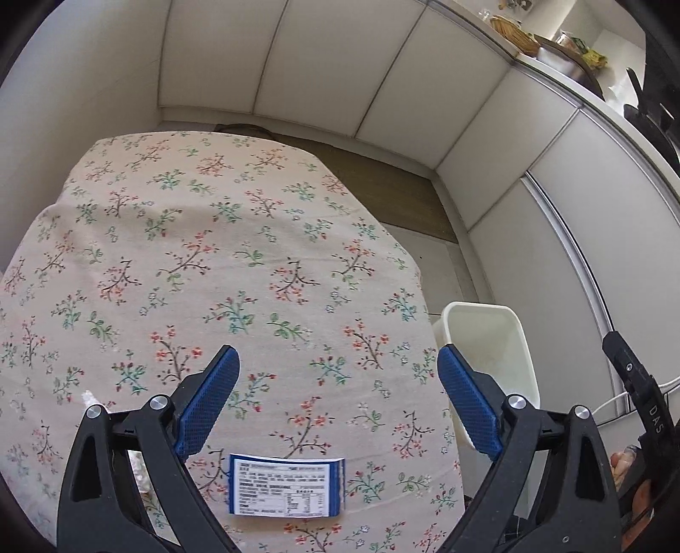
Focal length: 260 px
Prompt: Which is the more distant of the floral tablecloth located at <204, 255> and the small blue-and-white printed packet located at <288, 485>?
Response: the floral tablecloth

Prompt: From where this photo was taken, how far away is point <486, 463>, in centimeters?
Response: That's 50.6 centimeters.

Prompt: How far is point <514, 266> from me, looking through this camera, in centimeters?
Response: Somewhere near 65.7 centimeters.

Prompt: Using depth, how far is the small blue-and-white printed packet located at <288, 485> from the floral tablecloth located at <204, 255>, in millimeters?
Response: My estimate is 249 millimeters.

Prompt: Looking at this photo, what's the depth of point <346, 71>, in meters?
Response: About 0.683 meters.

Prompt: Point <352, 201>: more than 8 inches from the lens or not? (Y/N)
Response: Y

